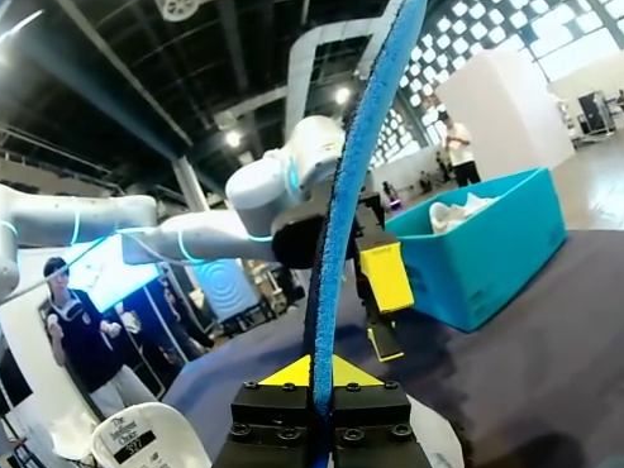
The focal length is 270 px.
In this image, which is closer: pixel [243, 271] or pixel [108, 209]?
Answer: Pixel [108, 209].
Distance of pixel [190, 184] from the lens?
Answer: That's 6.07 meters.
Compute the depth of pixel [471, 463] in camera coordinates.
Answer: 0.12 meters.
Between pixel [212, 134] and pixel [147, 450], what's closest to the camera?
Answer: Pixel [147, 450] is the nearer one.
Tell me how far into the scene pixel [244, 39] sits, measured from the camera.
Answer: Close to 3.93 meters.
